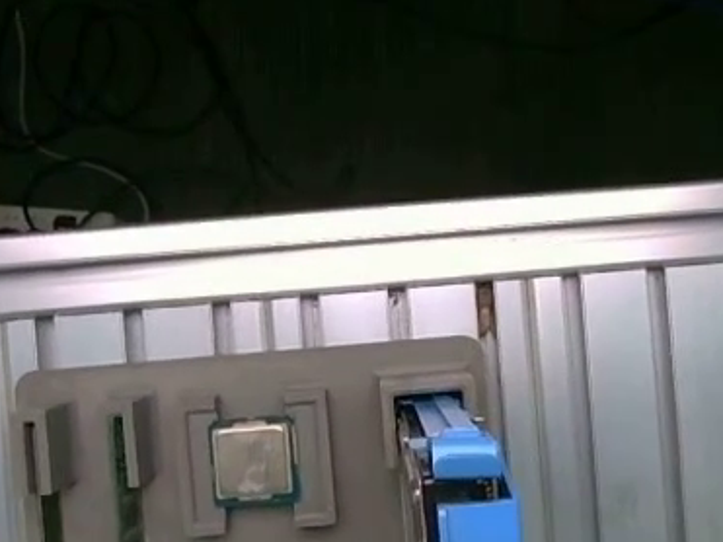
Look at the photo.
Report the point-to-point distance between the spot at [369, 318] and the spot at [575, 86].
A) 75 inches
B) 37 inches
B
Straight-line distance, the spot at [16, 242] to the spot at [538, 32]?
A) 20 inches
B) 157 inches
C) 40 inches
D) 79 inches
C
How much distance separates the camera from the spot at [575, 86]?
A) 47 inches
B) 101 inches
A
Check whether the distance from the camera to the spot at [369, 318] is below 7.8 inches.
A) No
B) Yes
A
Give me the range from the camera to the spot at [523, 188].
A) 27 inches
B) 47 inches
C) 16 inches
B
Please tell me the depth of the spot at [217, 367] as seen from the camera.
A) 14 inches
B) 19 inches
A
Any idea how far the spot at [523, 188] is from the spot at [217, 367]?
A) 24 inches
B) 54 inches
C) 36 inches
C
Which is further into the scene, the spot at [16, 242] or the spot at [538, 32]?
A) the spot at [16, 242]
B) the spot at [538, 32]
B
